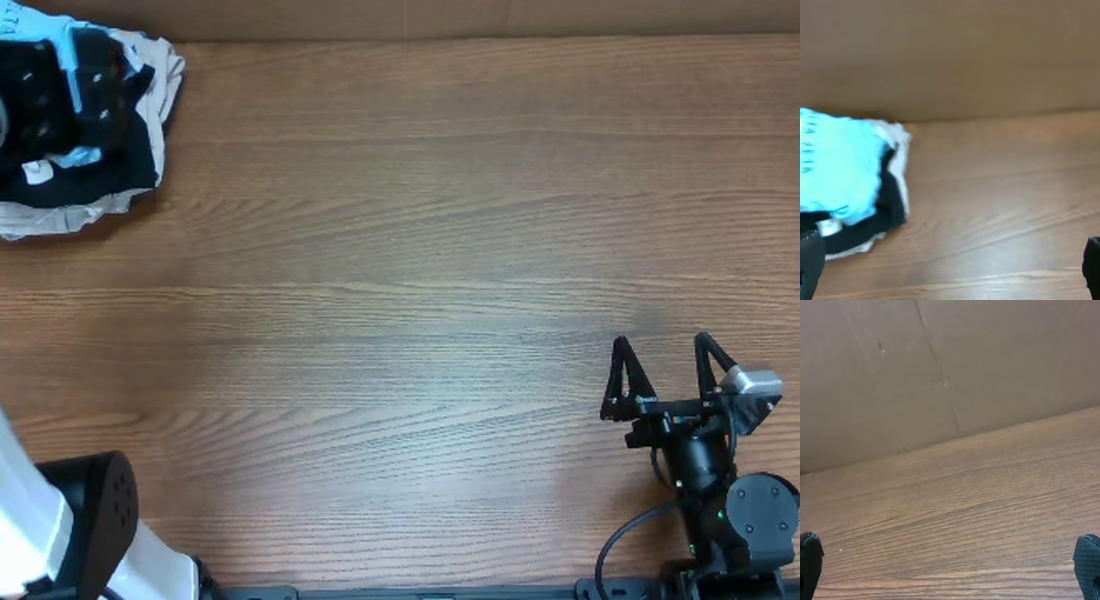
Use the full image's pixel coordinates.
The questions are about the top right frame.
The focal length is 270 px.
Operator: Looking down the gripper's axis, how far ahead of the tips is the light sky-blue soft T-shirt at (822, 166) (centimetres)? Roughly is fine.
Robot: 29 cm
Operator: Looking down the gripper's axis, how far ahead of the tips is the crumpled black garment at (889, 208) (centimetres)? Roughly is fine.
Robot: 30 cm
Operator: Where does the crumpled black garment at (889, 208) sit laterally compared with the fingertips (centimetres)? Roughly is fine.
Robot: 12 cm left
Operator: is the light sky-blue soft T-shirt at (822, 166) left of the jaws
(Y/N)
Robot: Y
